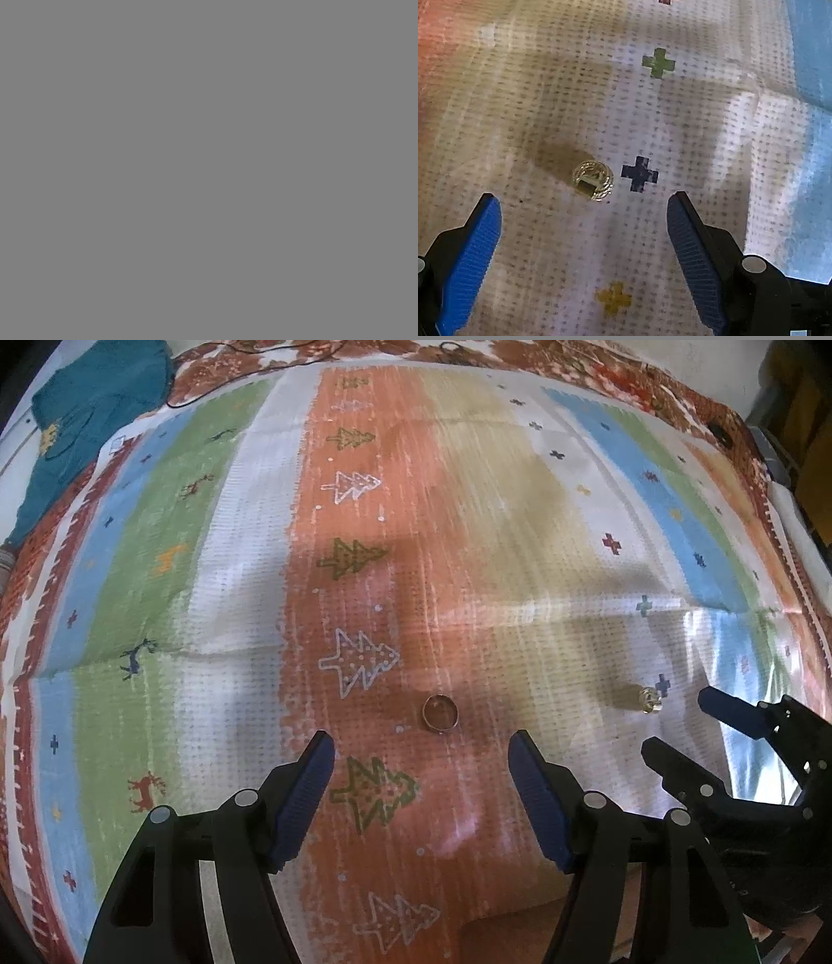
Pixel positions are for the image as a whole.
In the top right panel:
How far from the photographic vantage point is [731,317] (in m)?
0.07

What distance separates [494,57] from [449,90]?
31mm

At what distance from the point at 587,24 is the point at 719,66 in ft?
0.24

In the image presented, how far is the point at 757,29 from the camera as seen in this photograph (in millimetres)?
179

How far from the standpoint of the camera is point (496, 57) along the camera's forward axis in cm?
16.1

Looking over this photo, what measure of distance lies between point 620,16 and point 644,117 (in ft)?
0.20

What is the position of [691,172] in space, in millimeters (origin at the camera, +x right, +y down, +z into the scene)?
(31, 3, 152)

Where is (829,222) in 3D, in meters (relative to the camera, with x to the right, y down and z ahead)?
(0.108, 0.032, 0.151)

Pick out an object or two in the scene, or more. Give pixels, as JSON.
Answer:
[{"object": "gold ornate ring", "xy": [593, 181]}]

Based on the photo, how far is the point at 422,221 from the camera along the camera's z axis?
5.43 inches

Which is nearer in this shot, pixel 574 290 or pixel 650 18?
pixel 574 290

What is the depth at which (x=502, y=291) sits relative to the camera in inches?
5.27

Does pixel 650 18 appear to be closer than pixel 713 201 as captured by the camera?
No

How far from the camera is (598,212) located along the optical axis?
14.6 cm

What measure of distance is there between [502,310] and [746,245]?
11.1 cm

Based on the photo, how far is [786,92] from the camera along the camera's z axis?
165mm

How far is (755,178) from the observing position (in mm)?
152

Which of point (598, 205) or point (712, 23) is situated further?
point (712, 23)
